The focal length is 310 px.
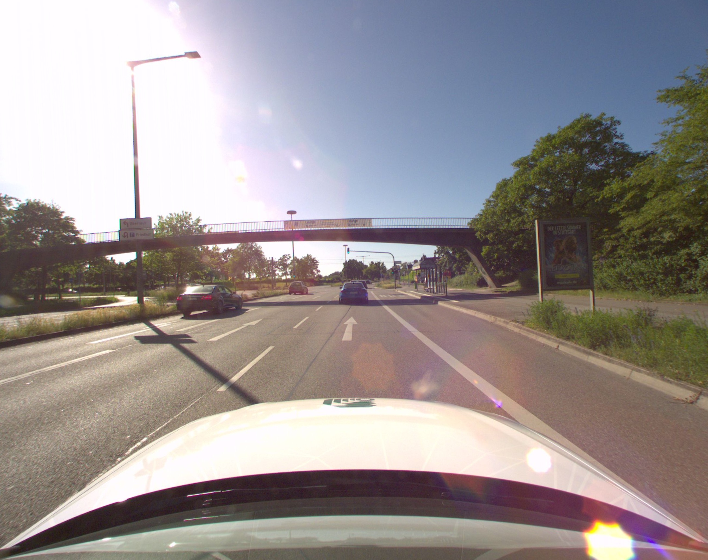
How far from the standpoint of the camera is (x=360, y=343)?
780 cm

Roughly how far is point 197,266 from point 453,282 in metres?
33.3

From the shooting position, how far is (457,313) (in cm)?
1326

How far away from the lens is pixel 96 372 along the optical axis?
18.9ft

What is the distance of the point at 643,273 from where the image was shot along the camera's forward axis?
1417 centimetres

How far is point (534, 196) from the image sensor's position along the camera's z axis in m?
18.3

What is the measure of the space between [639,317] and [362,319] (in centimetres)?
803

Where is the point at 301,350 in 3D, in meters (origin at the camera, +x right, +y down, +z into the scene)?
(-1.19, 1.57, 7.10)

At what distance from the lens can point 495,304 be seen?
14.8m

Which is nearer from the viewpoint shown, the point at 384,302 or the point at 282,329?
the point at 282,329

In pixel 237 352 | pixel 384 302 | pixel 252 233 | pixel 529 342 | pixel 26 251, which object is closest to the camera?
pixel 237 352

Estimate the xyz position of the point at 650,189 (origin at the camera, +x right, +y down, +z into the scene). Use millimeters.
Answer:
(13293, -3996, 14595)

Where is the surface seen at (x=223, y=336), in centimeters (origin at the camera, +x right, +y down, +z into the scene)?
(-387, 164, 915)

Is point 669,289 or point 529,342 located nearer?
point 529,342

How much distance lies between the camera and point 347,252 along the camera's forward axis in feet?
154

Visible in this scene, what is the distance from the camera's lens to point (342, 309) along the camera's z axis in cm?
1622

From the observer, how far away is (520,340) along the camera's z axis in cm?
767

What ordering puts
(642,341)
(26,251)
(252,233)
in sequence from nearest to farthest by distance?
1. (642,341)
2. (252,233)
3. (26,251)

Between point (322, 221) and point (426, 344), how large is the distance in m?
22.2

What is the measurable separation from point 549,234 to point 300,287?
3116 cm

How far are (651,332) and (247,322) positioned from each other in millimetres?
11630

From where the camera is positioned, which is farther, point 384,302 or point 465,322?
point 384,302

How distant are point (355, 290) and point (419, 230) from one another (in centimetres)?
1243
